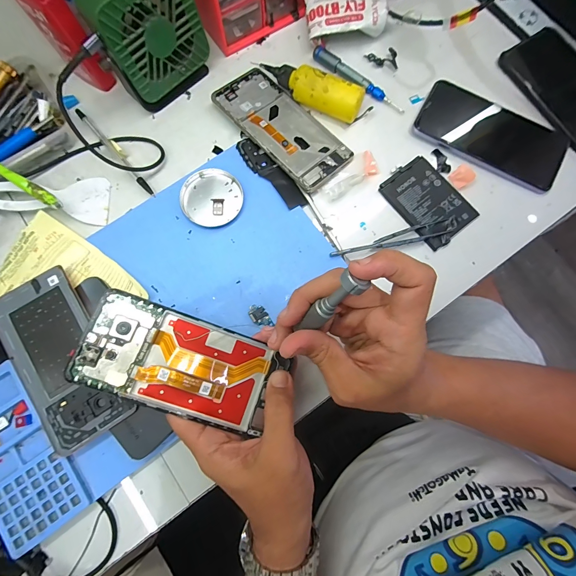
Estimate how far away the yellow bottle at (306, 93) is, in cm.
34.9
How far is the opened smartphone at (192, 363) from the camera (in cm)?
25.0
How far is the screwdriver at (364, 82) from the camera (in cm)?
36.6
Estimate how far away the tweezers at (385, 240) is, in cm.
32.3
